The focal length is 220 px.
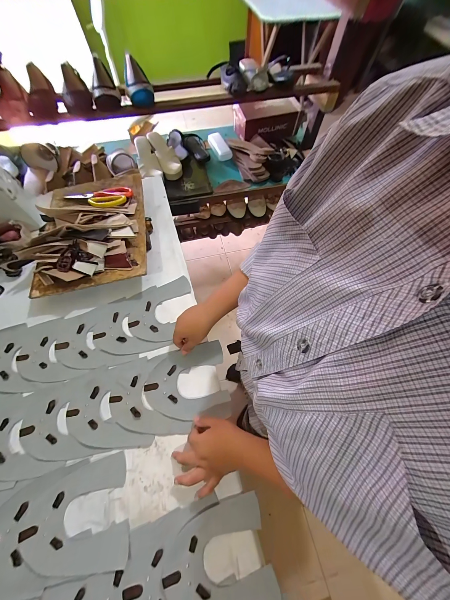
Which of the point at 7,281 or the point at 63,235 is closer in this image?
the point at 63,235

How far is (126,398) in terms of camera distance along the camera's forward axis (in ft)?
1.436

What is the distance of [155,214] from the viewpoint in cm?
64.9

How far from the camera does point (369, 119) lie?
16.7cm

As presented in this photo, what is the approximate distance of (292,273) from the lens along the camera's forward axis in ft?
0.683

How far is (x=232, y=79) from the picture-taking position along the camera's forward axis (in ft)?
2.334

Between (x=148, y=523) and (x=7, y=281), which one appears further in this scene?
(x=7, y=281)

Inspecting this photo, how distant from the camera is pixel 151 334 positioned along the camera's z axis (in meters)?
0.492

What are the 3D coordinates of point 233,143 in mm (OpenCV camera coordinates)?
(37, -709, 992)

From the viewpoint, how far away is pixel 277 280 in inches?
8.78

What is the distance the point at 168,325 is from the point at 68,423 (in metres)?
0.260

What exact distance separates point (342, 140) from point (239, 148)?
0.977 m

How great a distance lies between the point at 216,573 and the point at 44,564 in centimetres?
26.5

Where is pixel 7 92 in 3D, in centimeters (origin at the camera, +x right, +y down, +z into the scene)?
(-65.8, -62.8, 66.4)

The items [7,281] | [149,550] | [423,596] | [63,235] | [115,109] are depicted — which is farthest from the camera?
[115,109]

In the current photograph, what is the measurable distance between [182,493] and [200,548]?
0.248 feet

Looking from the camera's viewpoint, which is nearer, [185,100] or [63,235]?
[63,235]

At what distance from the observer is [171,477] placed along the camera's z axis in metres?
0.388

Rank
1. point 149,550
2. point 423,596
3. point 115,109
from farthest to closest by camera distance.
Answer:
1. point 115,109
2. point 149,550
3. point 423,596

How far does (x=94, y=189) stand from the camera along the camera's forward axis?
638 mm

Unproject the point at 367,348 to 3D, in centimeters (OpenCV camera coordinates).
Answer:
(9.8, 3.3, 15.0)

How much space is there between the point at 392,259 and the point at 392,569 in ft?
0.652

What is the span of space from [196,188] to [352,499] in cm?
98.4
